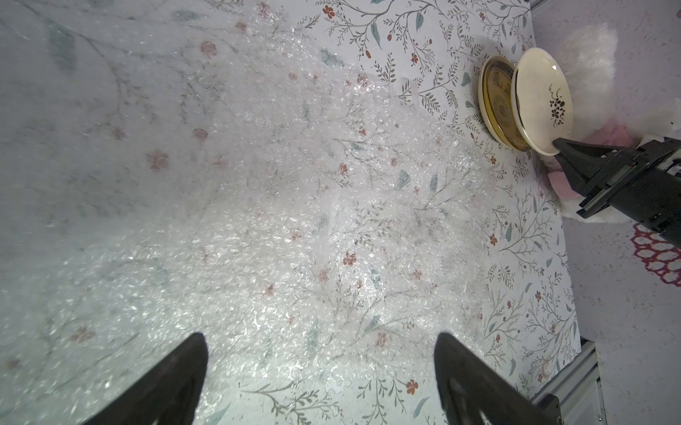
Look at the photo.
1. In the approach direction, what's the distance between the fingertips and the bubble wrap at (294,202)?
approx. 0.147m
2. teleop check: sideways distance from claw to the bubble wrap at (294,202)?
left: 0.028m
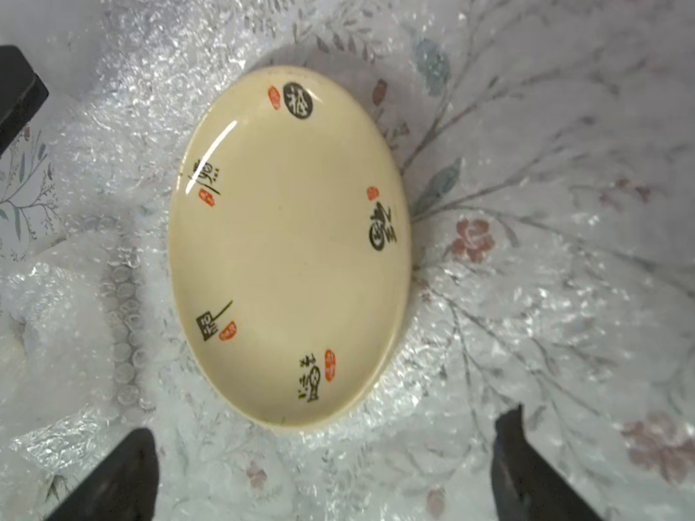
3. In the approach direction, what's the distance between the fingertips and the flattened bubble wrap sheet at (552,326)?
approx. 0.051m
4. teleop check: sideways distance from claw to the flattened bubble wrap sheet at (552,326)?
right: 0.073m
